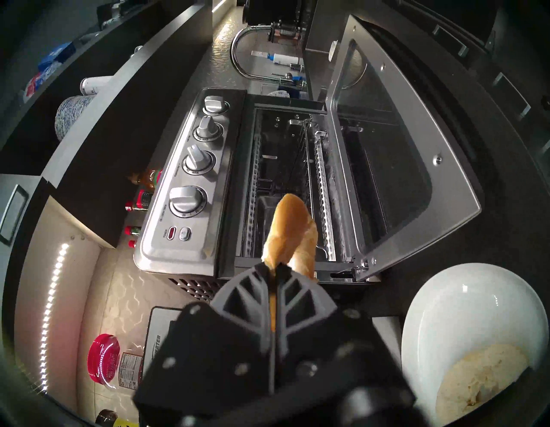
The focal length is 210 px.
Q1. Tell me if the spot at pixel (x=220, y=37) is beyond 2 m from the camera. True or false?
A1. False.

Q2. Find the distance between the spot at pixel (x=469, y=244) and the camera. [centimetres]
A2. 17.2 cm.

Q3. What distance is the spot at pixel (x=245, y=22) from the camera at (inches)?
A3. 50.5 in.

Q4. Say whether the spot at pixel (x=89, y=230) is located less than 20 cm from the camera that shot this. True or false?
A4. False.

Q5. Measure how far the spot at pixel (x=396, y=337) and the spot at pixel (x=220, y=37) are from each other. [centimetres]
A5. 194.0 cm.

